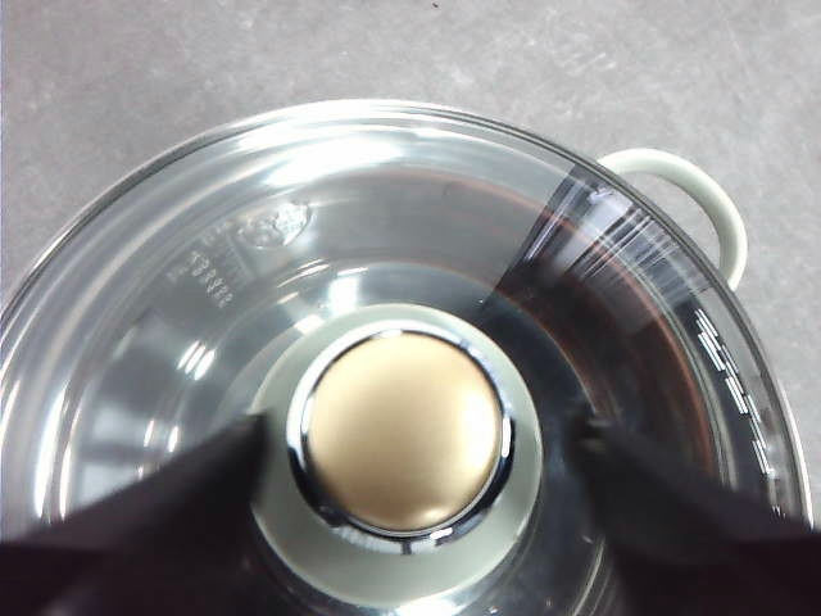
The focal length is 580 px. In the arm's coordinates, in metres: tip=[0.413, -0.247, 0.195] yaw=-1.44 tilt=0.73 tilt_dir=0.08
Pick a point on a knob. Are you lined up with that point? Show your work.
Knob: pixel (400, 430)
Spot straight below the gripper: (419, 426)
Offset right in the picture ≈ -0.004 m
Offset up in the picture ≈ -0.002 m
Picture right, in the arm's axes = (cos(yaw), sin(yaw)) = (cos(-1.44), sin(-1.44)) = (0.130, -0.991)
Picture up, in the arm's axes = (-sin(yaw), cos(yaw)) = (0.991, 0.130)
Move = offset right × picture right + offset up × picture up = -0.004 × (0.130, -0.991) + (-0.002) × (0.991, 0.130) = (-0.003, 0.004) m
Target = tip + move = (0.413, -0.247) + (-0.003, 0.004) = (0.410, -0.243) m
Length of the move = √((-0.003)² + 0.004²) = 0.005 m
Lined up (within 0.02 m)? 0.005 < 0.02, so yes
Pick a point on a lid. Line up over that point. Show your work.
Lid: pixel (384, 231)
Spot straight below the gripper: (419, 426)
Offset right in the picture ≈ -0.010 m
Offset up in the picture ≈ 0.084 m
Picture right, in the arm's axes = (cos(yaw), sin(yaw)) = (cos(-1.44), sin(-1.44)) = (0.130, -0.991)
Picture up, in the arm's axes = (-sin(yaw), cos(yaw)) = (0.991, 0.130)
Move = offset right × picture right + offset up × picture up = -0.010 × (0.130, -0.991) + 0.084 × (0.991, 0.130) = (0.082, 0.021) m
Target = tip + move = (0.413, -0.247) + (0.082, 0.021) = (0.495, -0.226) m
Length of the move = √(0.082² + 0.021²) = 0.085 m
Already lined up (within 0.02 m)? 0.085 ≥ 0.02, so no
